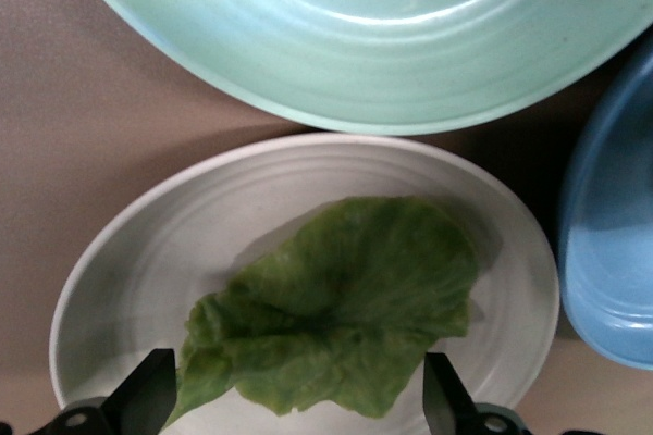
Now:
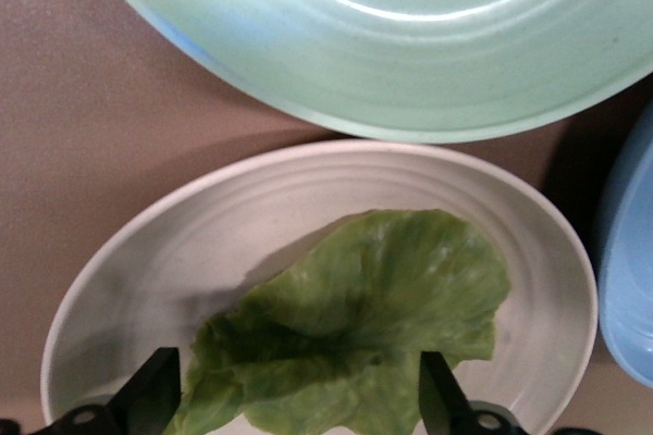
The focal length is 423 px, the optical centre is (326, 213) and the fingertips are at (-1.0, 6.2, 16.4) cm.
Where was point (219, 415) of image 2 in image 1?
[212, 387]
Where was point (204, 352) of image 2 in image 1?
[197, 330]
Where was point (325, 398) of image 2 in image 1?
[310, 372]
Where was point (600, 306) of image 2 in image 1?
[562, 286]
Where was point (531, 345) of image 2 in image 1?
[502, 323]
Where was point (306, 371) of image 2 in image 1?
[291, 346]
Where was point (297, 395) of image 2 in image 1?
[283, 368]
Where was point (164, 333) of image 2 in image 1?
[161, 313]
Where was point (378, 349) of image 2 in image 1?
[358, 327]
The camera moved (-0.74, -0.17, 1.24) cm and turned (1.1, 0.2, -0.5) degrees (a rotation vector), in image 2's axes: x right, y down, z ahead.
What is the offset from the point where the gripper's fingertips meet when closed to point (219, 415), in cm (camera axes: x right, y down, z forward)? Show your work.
Match in image 1: (212, 387)
Lens distortion: small, but there's too little parallax to triangulate reliably
Depth ≈ 14.5 cm
Right of the camera = (x − centre x) × depth / focal length = (219 − 326) × 14.5 / 423 = -3.7 cm
Down from the camera = (y − centre y) × depth / focal length = (415 − 213) × 14.5 / 423 = 6.9 cm
Offset = (right, down, depth) − fingertips = (-3.7, 6.9, 14.5) − (-1.0, 6.2, 16.4) = (-2.7, 0.7, -1.9) cm
Would closing now pinch that exact spot? maybe
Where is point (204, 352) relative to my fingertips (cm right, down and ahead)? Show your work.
Match in image 1: (197, 330)
Lens distortion: small, but there's too little parallax to triangulate reliably
Depth ≈ 14.9 cm
Right of the camera = (x − centre x) × depth / focal length = (204 − 326) × 14.9 / 423 = -4.3 cm
Down from the camera = (y − centre y) × depth / focal length = (352 − 213) × 14.9 / 423 = 4.9 cm
Offset = (right, down, depth) − fingertips = (-4.3, 4.9, 14.9) − (-1.0, 6.2, 16.4) = (-3.3, -1.3, -1.5) cm
Would closing now pinch that exact spot? maybe
